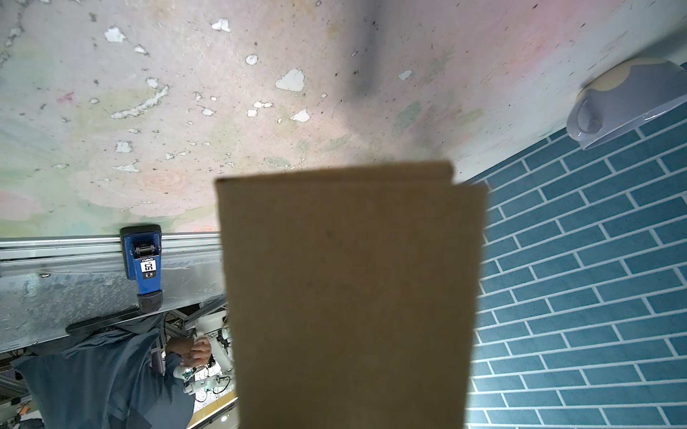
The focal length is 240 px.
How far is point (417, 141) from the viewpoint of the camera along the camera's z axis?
0.332 meters

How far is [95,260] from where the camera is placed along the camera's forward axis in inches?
11.79

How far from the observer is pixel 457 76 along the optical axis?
0.234 m

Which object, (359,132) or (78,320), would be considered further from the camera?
(78,320)

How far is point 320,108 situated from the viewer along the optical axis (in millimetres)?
205

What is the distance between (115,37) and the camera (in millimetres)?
115

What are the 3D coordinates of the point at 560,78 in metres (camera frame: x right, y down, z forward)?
(0.297, -0.192, 0.316)

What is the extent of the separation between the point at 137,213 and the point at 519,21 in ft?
1.266

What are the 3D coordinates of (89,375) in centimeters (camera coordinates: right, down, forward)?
(-73.8, 39.3, 72.1)

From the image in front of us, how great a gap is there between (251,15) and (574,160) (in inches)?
30.35

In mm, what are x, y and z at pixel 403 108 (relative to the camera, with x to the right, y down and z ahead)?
(72, -122, 250)

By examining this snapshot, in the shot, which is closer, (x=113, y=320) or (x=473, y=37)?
(x=473, y=37)

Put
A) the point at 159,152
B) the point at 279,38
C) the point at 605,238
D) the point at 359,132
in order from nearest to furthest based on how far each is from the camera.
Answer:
the point at 279,38, the point at 159,152, the point at 359,132, the point at 605,238

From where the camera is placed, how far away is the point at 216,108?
169 millimetres

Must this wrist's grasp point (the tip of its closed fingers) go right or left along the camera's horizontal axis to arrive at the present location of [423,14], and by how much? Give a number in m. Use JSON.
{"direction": "right", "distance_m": 0.061}

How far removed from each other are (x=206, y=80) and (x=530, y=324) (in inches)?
32.98

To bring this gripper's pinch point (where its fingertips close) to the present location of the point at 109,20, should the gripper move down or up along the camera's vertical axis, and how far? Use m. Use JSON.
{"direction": "up", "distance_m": 0.141}

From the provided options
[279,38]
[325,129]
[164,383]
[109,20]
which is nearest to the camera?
[109,20]

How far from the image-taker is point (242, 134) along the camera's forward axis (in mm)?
201

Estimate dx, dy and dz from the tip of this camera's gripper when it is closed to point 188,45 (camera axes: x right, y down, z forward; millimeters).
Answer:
(-77, -145, 34)

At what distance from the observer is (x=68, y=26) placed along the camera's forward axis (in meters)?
0.105

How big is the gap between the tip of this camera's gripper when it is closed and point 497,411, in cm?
87.5

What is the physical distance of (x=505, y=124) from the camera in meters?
0.397

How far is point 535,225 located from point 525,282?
0.143m

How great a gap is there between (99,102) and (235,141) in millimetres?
83

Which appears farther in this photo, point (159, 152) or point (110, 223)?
point (110, 223)

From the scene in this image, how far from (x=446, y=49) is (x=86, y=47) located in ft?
0.765
